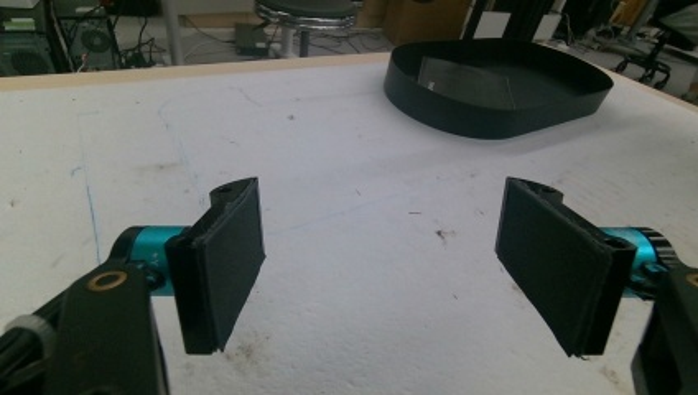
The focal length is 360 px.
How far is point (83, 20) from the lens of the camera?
3.809ft

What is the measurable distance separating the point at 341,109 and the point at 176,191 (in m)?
0.17

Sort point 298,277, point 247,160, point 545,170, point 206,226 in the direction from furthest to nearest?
point 545,170 > point 247,160 > point 298,277 > point 206,226

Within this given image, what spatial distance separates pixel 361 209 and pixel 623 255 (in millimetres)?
157

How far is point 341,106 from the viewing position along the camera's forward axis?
323mm

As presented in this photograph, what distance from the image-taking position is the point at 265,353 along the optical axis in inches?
5.60

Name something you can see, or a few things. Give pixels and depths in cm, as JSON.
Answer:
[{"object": "dark oval tray", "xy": [496, 116], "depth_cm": 30.1}]

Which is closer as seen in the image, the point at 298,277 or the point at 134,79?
the point at 298,277

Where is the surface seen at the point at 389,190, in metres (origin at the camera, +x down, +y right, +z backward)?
(-0.004, 0.028, -0.237)

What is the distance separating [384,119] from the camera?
1.039ft

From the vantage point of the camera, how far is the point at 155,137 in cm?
24.3

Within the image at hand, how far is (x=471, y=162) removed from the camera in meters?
0.28

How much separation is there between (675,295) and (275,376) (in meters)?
0.12

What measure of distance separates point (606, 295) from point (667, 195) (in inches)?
12.41

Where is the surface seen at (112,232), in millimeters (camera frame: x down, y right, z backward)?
(18, -116, -176)

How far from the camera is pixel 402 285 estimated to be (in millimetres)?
179

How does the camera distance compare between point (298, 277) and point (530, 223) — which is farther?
point (298, 277)

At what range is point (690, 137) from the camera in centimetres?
41.3
